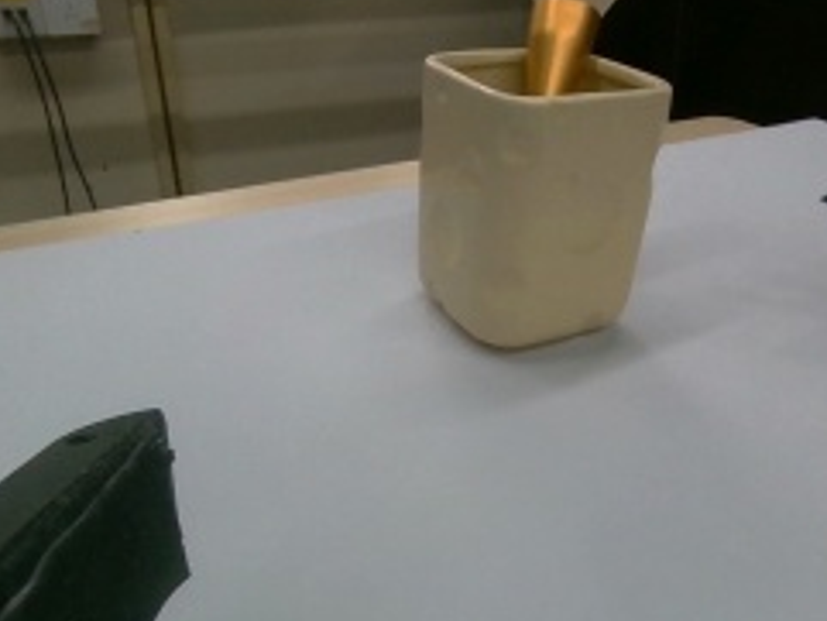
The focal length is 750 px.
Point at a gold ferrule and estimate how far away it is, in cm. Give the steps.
Location: (564, 22)
Edges: (530, 40), (589, 55)
Apparent size = sqrt((589 - 530)^2 + (55 - 40)^2) = 61 px
Actual size: about 2.6 cm
Distance = focal length * actual size / apparent size = 750 * 2.6 / 61 = 32.0 cm
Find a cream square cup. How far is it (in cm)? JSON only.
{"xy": [533, 159], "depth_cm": 27.1}
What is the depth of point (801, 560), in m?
0.233
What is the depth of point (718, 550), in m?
0.235
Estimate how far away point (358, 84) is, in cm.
156.7
